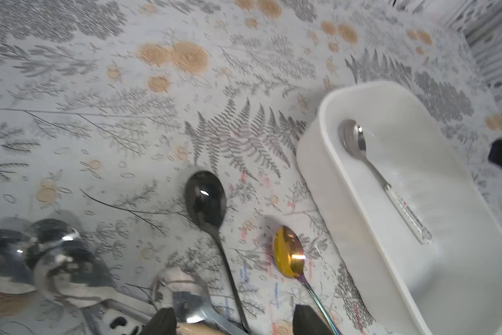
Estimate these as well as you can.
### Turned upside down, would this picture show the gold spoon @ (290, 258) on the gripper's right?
no

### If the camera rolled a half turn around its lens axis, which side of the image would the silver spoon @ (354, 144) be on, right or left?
left

